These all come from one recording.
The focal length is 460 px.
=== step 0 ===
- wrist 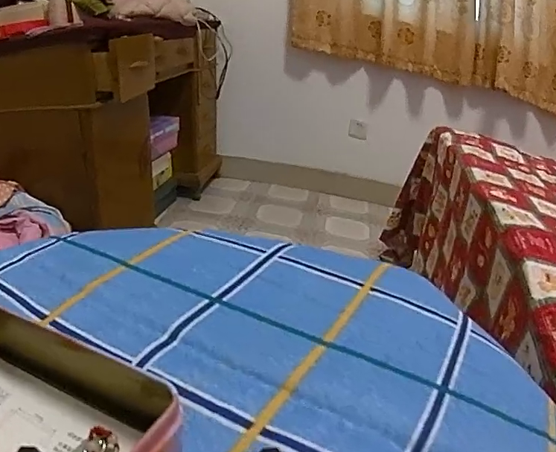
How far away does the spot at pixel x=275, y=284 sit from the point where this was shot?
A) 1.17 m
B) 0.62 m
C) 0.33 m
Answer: C) 0.33 m
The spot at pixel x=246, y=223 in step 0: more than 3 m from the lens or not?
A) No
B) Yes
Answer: A) No
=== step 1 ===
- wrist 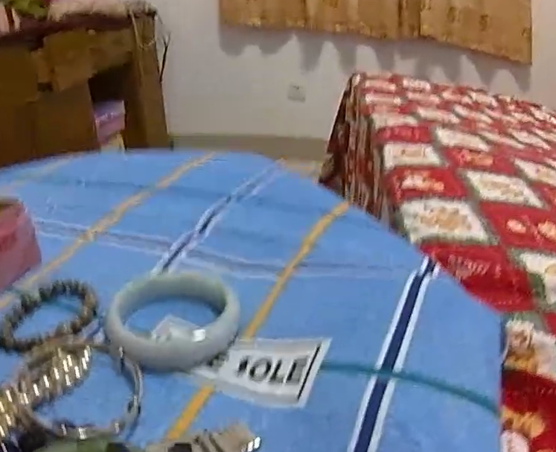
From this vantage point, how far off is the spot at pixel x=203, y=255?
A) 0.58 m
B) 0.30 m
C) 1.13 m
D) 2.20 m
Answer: B) 0.30 m
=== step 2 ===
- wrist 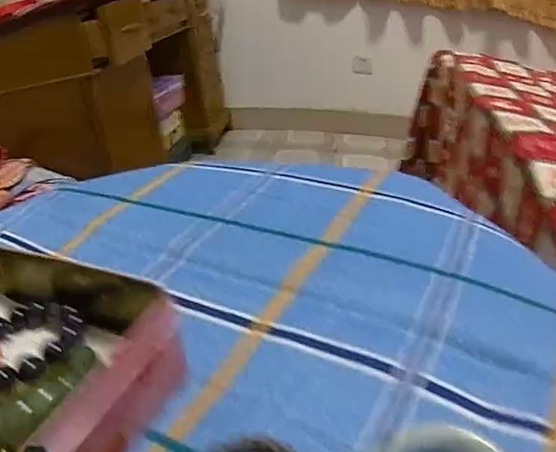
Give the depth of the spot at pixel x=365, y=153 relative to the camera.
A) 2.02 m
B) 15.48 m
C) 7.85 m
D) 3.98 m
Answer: A) 2.02 m
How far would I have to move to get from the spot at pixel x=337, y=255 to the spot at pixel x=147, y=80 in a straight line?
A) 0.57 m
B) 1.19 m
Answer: B) 1.19 m
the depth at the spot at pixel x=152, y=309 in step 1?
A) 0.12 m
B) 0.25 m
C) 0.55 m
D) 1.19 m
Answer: B) 0.25 m
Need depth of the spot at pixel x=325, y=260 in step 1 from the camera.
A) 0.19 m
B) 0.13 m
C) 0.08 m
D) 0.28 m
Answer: D) 0.28 m
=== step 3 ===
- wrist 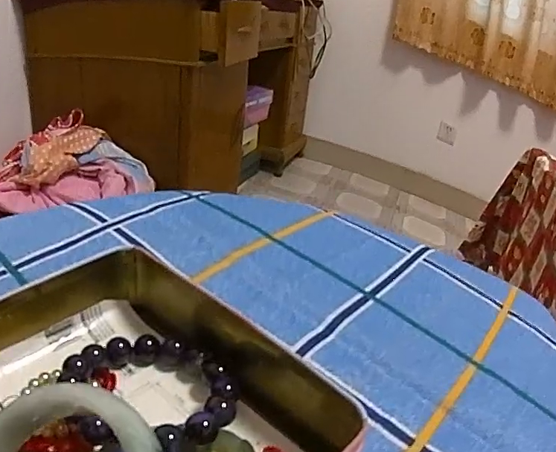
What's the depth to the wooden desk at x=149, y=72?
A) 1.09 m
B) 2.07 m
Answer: A) 1.09 m
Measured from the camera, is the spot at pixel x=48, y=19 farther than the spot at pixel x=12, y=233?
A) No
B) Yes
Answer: B) Yes
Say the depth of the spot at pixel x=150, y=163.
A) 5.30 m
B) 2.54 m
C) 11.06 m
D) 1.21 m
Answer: D) 1.21 m
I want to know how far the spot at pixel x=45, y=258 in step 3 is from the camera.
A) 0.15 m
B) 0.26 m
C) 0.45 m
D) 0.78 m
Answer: B) 0.26 m
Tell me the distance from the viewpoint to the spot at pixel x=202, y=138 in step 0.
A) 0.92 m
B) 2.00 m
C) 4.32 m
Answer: B) 2.00 m
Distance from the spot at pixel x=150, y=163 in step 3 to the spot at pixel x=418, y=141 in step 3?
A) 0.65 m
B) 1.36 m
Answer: B) 1.36 m
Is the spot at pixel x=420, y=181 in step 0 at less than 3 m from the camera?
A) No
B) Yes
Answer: B) Yes
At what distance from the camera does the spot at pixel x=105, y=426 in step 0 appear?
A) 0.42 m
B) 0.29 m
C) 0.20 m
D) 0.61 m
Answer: C) 0.20 m
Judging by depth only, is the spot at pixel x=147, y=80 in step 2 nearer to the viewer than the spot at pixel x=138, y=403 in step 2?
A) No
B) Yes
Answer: A) No
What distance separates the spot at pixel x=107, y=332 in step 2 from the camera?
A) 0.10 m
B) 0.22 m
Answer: B) 0.22 m
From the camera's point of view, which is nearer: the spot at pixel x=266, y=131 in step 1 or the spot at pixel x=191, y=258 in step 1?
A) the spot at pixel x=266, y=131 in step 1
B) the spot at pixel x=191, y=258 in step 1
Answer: B) the spot at pixel x=191, y=258 in step 1
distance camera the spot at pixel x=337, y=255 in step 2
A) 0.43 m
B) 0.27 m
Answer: B) 0.27 m
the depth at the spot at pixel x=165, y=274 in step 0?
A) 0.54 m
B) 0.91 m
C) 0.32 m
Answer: C) 0.32 m
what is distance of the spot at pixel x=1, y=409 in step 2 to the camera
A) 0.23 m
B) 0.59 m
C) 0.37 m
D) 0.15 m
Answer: D) 0.15 m
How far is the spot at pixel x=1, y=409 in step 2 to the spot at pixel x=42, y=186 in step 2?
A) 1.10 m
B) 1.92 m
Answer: A) 1.10 m
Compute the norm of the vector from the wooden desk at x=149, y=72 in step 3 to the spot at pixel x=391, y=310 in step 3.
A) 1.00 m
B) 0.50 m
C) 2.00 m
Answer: A) 1.00 m
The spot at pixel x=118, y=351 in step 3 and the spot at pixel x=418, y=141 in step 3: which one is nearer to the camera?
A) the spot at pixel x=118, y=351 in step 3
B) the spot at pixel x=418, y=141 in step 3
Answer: A) the spot at pixel x=118, y=351 in step 3
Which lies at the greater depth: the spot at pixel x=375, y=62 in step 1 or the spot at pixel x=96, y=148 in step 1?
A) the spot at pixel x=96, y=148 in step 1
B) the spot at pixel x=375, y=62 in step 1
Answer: B) the spot at pixel x=375, y=62 in step 1
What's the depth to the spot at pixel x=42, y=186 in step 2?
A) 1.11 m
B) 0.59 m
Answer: A) 1.11 m
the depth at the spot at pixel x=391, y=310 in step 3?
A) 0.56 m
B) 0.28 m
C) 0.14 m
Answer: B) 0.28 m
